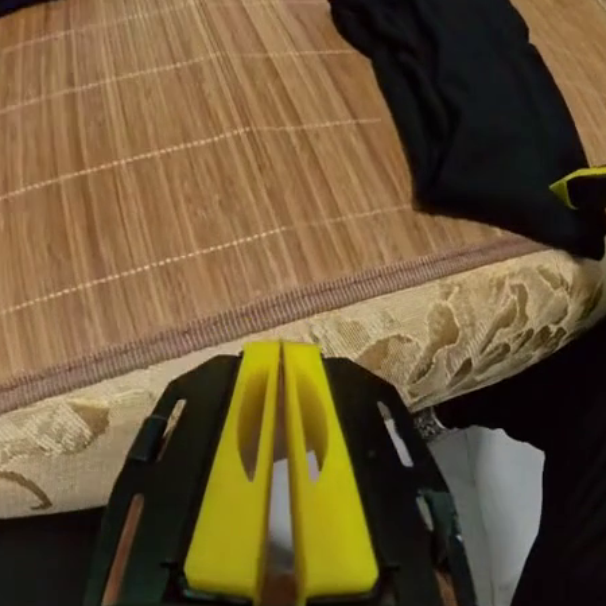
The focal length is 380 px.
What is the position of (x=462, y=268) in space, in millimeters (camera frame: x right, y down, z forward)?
(120, -28, 275)

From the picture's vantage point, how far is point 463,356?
286 millimetres

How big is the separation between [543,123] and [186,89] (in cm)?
33.4

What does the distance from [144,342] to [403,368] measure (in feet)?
0.570

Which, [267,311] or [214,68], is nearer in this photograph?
[267,311]

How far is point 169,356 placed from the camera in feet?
0.678

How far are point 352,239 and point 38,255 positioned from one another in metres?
0.202

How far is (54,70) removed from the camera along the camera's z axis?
0.233 m

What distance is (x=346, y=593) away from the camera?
0.178 ft

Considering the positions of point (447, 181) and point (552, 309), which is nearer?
point (447, 181)

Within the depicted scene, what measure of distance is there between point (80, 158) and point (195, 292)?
4.99 inches

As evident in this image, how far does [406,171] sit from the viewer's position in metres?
0.281

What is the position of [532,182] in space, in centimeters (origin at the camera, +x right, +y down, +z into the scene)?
(19.5, -10.7, 28.7)

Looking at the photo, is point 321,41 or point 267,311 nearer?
point 267,311

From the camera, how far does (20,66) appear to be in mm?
226

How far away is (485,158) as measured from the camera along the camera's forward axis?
0.274m

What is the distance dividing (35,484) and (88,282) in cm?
13.0

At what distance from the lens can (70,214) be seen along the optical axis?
0.691 feet

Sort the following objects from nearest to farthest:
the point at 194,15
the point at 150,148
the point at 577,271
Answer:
the point at 150,148
the point at 194,15
the point at 577,271

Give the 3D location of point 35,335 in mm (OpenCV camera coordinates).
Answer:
(-155, 15, 187)

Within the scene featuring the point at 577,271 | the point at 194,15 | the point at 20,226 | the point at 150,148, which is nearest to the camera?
the point at 20,226

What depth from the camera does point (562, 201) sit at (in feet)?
0.978

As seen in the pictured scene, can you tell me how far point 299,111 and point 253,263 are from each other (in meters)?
0.131
